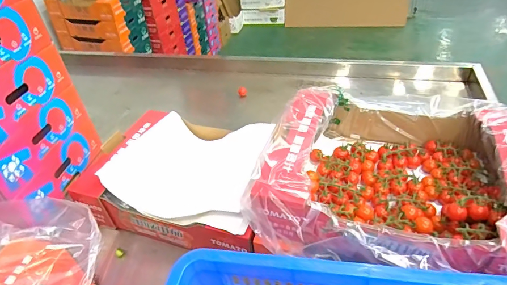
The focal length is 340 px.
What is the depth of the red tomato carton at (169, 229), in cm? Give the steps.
Endpoints: (67, 188), (254, 239)
Real size ≈ 42.5 cm
Size in the image = sqrt((254 - 67)^2 + (239 - 188)^2) = 194 px
Depth = focal length * real size / size in the image = 340 * 42.5 / 194 = 74.5 cm
